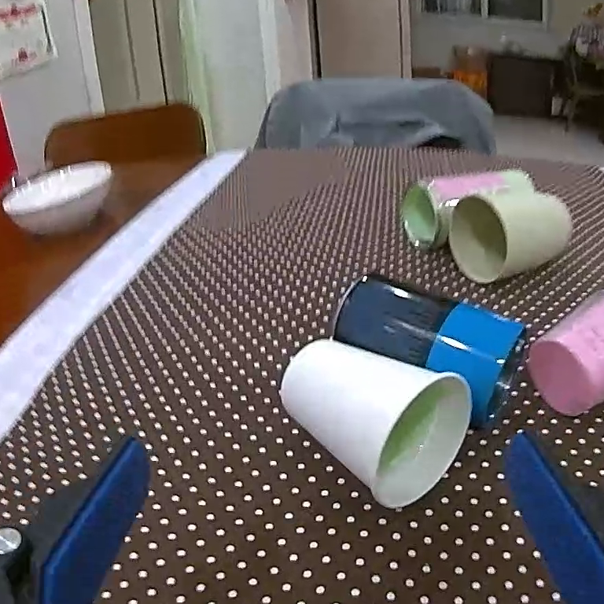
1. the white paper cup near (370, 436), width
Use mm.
approx. 60 millimeters
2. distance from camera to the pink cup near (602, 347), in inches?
approx. 10.9 inches
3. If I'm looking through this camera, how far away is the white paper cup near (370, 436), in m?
approx. 0.217 meters
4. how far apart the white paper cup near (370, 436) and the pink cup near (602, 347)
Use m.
approx. 0.172 meters
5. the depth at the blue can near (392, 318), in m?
approx. 0.314 meters
